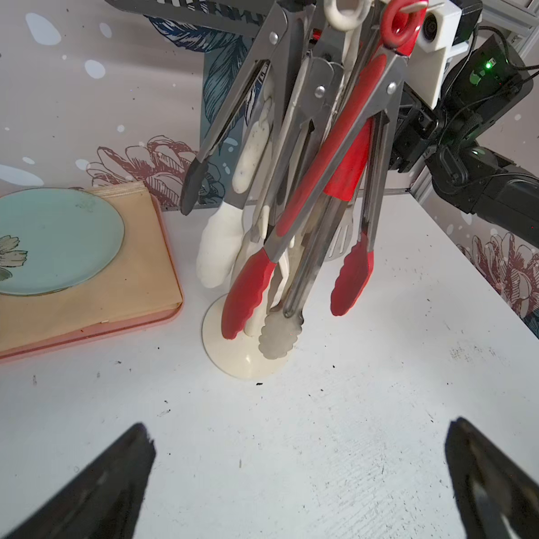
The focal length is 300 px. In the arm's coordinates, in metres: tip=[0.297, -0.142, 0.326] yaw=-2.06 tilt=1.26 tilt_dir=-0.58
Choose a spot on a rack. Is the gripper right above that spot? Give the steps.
Rack: pixel (234, 360)
Going straight down, the gripper lands at: (206, 534)
Gap right in the image ≈ 0.002 m
Gap up in the image ≈ 0.177 m
Image right, in the arm's axes = (cos(yaw), sin(yaw)) = (cos(-2.06), sin(-2.06)) = (-0.470, -0.883)
Image up, in the arm's axes = (-sin(yaw), cos(yaw)) = (0.883, -0.470)
Move = gap right × image right + gap up × image up = 0.002 × (-0.470, -0.883) + 0.177 × (0.883, -0.470) = (0.155, -0.085) m
New position = tip + move = (0.297, -0.142) + (0.155, -0.085) = (0.452, -0.227) m
Length of the move = √(0.155² + (-0.085)²) = 0.177 m
Lined up (within 0.02 m)? 0.177 ≥ 0.02, so no
